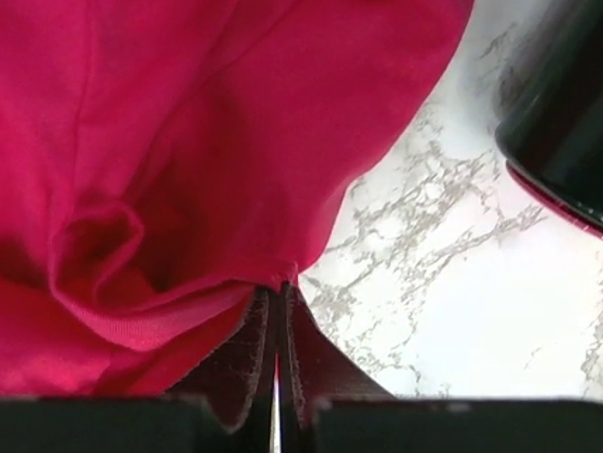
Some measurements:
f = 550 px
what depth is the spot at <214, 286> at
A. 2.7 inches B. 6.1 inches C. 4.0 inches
B.
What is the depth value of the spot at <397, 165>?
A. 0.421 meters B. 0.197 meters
B.
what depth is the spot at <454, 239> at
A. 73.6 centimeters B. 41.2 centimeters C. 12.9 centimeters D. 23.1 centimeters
D.
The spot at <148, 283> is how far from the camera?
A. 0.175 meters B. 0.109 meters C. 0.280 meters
A.
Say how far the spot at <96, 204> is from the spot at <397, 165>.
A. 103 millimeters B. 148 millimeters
A.
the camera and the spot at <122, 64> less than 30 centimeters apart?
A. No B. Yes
B.
